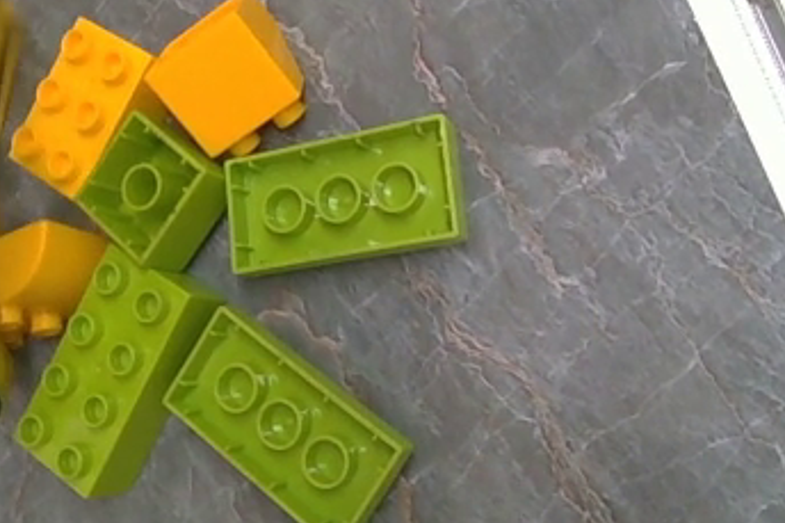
Q: Suppose the green lego at x=94, y=414 leans over sideways onto the green brick at x=263, y=407. Which side of the green lego at x=94, y=414 should be propped, right or left, camera's view?
[a] right
[b] left
A: a
Q: If this photo were mirrored horizontally, which would appear on the left, the green brick at x=263, y=407 or the green lego at x=94, y=414?
[a] the green lego
[b] the green brick
A: b
Q: Which border of the image, right or left, is farther from the lime-green two-by-four brick at x=156, y=195?
[a] left
[b] right
A: b
Q: Moving your eyes upward from the bottom of the picture, which do you hit first: the green lego at x=94, y=414 or the lime-green two-by-four brick at x=156, y=195?
[a] the lime-green two-by-four brick
[b] the green lego
A: b
